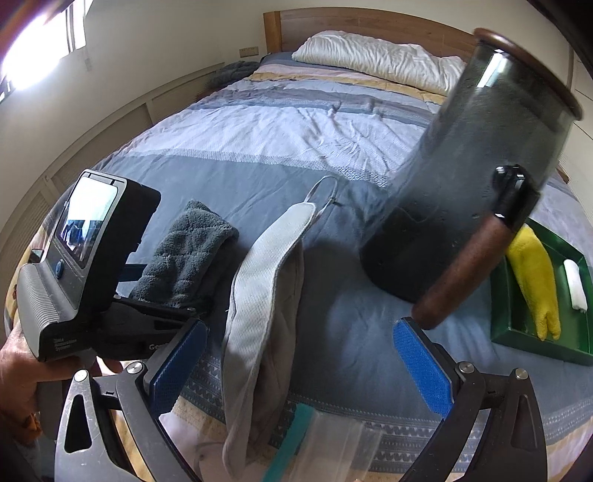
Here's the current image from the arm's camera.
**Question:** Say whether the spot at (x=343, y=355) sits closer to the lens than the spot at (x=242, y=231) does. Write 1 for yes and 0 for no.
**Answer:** 1

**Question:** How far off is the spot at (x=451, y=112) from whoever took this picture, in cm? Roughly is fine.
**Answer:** Roughly 10 centimeters.

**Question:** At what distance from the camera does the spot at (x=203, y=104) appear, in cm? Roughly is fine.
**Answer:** Roughly 66 centimeters.

